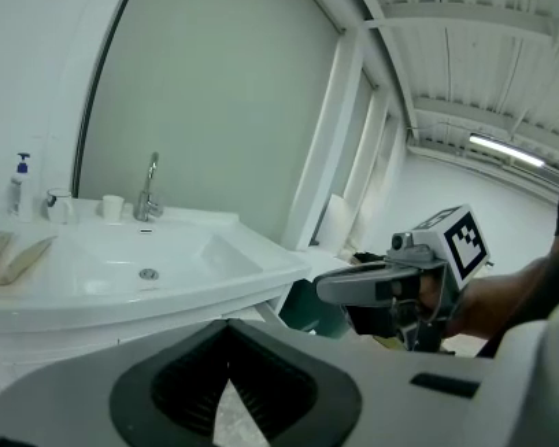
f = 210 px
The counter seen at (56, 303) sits 19cm from the camera.
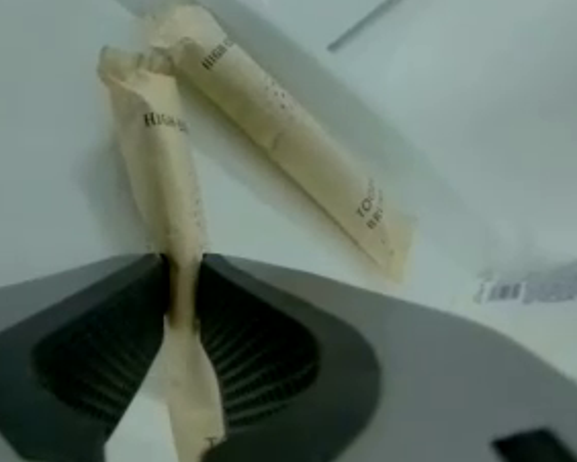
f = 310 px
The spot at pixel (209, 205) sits 14cm from the camera.
